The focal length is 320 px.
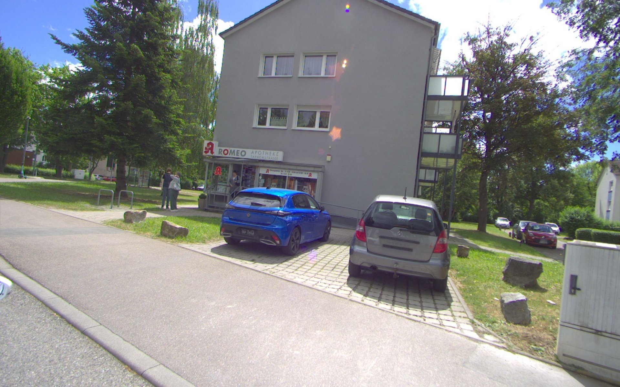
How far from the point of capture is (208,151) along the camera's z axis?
18017 millimetres

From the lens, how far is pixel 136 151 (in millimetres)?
15725

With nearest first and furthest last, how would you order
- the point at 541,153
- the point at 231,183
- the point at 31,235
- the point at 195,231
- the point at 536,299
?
the point at 536,299 → the point at 31,235 → the point at 195,231 → the point at 231,183 → the point at 541,153

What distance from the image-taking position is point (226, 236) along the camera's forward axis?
7.14 m

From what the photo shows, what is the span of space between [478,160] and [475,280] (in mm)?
18757

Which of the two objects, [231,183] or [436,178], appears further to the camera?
[436,178]

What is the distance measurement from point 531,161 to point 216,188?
2117 centimetres

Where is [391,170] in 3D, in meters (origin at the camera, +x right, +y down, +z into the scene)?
(3.91, -1.48, 15.56)

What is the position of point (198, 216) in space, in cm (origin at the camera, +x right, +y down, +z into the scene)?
(-441, 54, 1239)

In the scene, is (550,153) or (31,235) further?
(550,153)

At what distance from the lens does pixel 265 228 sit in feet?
22.1

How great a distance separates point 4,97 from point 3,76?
1371 millimetres

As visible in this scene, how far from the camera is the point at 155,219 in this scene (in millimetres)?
10371

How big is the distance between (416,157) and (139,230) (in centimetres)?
1208

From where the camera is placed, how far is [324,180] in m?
16.5

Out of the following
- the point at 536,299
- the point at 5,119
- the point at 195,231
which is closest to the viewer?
the point at 536,299

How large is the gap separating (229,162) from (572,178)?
64.3 meters

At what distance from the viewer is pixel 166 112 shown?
1682 centimetres

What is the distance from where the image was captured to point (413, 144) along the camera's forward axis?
602 inches

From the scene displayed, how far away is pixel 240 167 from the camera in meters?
18.4

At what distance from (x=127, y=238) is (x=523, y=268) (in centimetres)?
841

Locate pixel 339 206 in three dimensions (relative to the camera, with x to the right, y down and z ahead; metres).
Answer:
(1.27, 0.18, 14.30)
